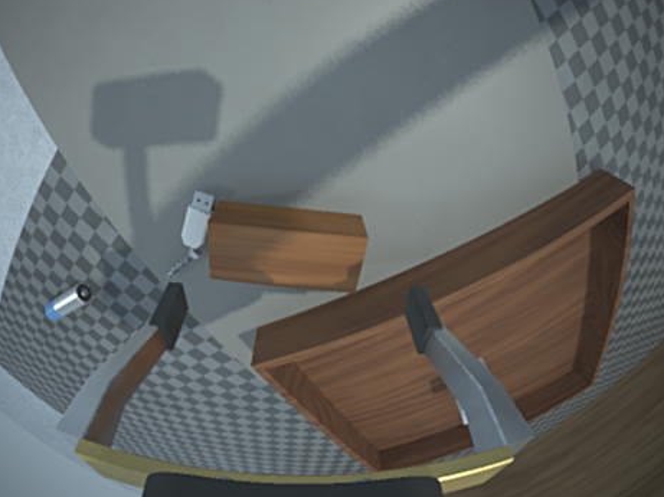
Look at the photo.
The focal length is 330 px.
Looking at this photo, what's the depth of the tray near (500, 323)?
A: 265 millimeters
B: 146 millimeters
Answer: A: 265 millimeters
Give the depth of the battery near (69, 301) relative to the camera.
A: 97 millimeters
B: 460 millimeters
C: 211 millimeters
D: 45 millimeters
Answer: C: 211 millimeters
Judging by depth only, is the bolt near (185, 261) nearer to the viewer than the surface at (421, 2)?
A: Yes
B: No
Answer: B: No
